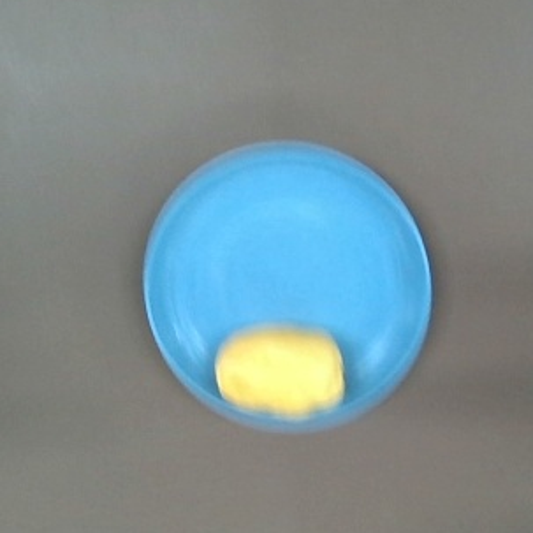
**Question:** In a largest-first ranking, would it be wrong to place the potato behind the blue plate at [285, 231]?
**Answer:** No.

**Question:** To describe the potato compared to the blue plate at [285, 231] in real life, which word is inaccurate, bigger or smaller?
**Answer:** Bigger.

